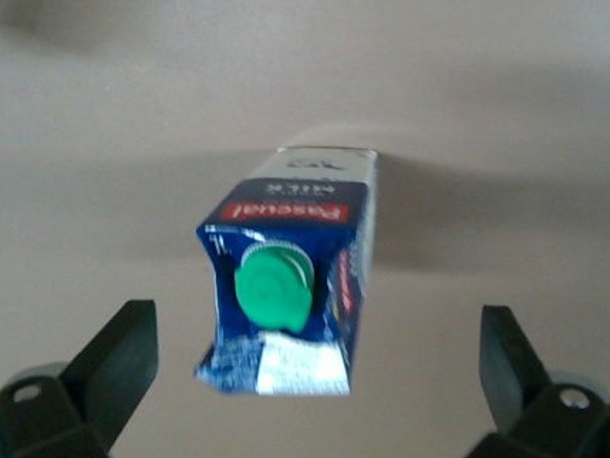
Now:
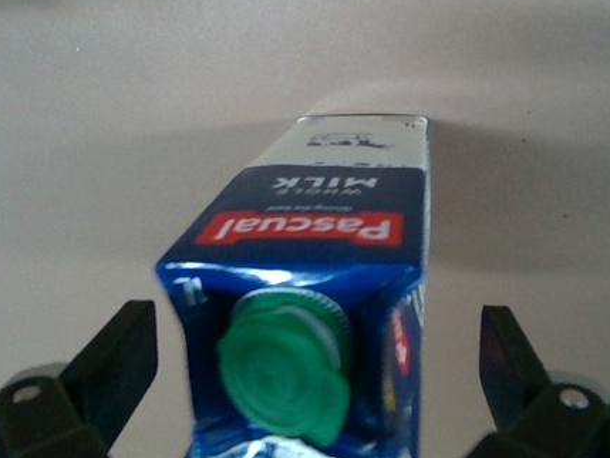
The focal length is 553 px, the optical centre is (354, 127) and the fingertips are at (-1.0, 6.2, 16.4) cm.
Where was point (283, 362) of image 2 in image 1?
[274, 284]
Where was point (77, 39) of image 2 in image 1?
[107, 80]
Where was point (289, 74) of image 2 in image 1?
[273, 115]
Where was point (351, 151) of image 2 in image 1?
[318, 171]
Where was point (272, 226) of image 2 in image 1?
[267, 211]
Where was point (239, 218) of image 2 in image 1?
[246, 206]
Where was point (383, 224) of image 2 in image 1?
[336, 211]
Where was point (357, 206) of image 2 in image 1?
[320, 202]
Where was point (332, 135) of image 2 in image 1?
[304, 160]
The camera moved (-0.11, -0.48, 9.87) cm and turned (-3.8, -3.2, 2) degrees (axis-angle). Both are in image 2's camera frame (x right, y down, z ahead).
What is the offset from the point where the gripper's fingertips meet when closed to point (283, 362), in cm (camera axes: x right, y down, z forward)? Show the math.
Match in image 1: (274, 284)
Lens distortion: small
Without the rotation = (274, 284) rotated by (3.8, 3.2, -2) degrees = (311, 246)
Parallax in y = 246 - 362 = -116 px
Pixels from centre = 246 - 127 = 119 px
Depth = (focal length × move down - pixels from centre × move ahead) / parallax = (553 × (-0.48) - 119 × 9.87) / (-116) = (-265.44 - 1174.53) / (-116) = -1439.97 / (-116) = 12.4 cm
Right of the camera = (x - centre x) × depth / focal length = (283 - 354) × 12.4 / 553 = -1.6 cm
Down from the camera = (y - centre y) × depth / focal length = (362 - 127) × 12.4 / 553 = 5.3 cm
From the fingertips = (right, down, depth) - fingertips = (-1.6, 5.3, 12.4) - (-1.0, 6.2, 16.4) = (-0.6, -0.9, -4.0) cm
Would closing now pinch that exact spot? maybe
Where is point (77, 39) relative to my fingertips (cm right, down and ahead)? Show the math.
Match in image 1: (107, 80)
Lens distortion: small
Without the rotation = (107, 80) rotated by (3.8, 3.2, -2) degrees = (139, 52)
Parallax in x = 139 - 77 = 62 px
Pixels from centre = 139 - 354 = -215 px
Depth = (focal length × move right - pixels from centre × move ahead) / parallax = (553 × (-0.11) - (-215) × 9.87) / 62 = (-60.83 - (-2122.05)) / 62 = 2061.22 / 62 = 33.2 cm
Right of the camera ≈ -16.8 cm
Down from the camera ≈ -5.3 cm
From the fingertips = (right, down, depth) - fingertips = (-16.8, -5.3, 33.2) - (-1.0, 6.2, 16.4) = (-15.8, -11.5, 16.8) cm
Would closing now pinch that exact spot? no
